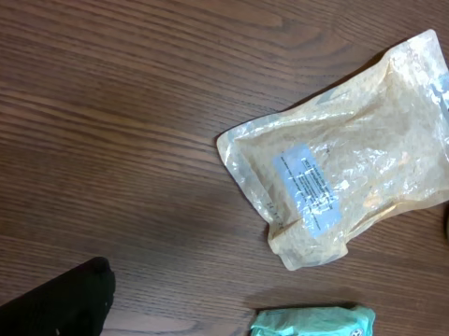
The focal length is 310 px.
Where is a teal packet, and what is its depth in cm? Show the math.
Location: (335, 321)
Edges: (254, 321), (373, 321)
Size in pixels = 373 - 254 = 119 px
True size ≈ 11.3 cm
Depth = focal length × true size / size in pixels = 310 × 11.3 / 119 = 29.4 cm
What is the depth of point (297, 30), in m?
0.276
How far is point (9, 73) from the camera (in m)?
0.229
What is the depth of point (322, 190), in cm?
25.6
